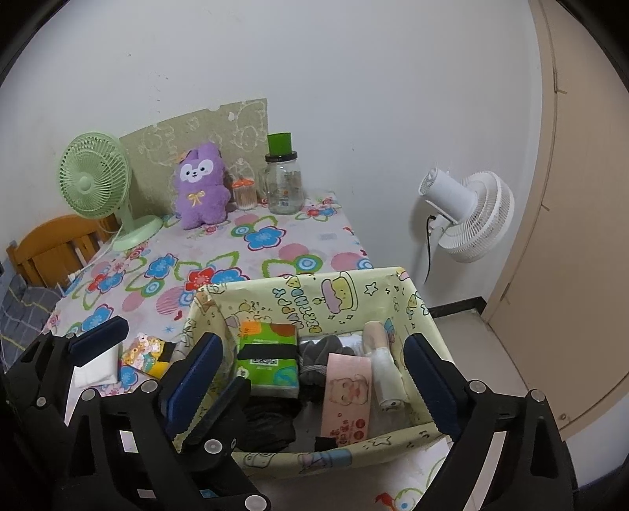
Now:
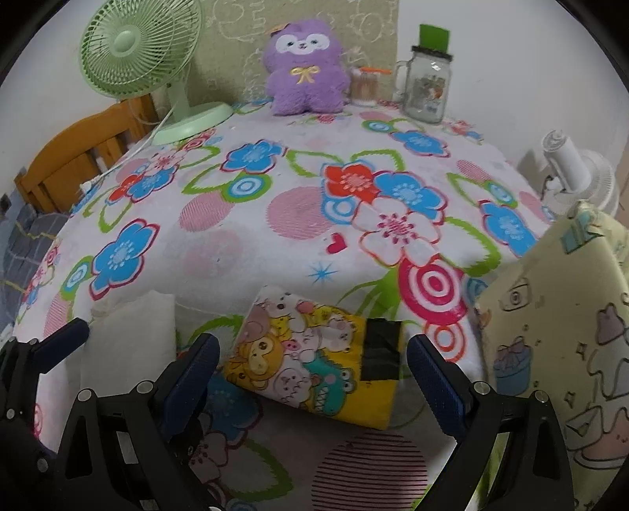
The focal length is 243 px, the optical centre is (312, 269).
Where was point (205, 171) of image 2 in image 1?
[137, 277]
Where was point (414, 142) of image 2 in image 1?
[258, 238]
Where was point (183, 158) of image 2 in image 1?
[128, 265]
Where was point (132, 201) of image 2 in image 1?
[100, 292]
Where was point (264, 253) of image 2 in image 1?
[151, 321]
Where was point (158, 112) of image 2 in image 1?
[116, 219]
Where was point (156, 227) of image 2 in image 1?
[112, 309]
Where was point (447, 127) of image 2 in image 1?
[303, 212]
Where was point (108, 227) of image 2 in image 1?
[88, 307]
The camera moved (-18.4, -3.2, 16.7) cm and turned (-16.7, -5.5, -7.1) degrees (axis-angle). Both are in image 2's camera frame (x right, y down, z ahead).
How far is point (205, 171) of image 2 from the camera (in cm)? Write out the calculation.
Same point in image 1: (137, 277)
Lens distortion: too large to triangulate
Depth by eye ≈ 24.2 cm
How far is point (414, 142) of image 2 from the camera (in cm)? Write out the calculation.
Same point in image 1: (258, 238)
Lens distortion: too large to triangulate
Depth by eye ≈ 27.4 cm
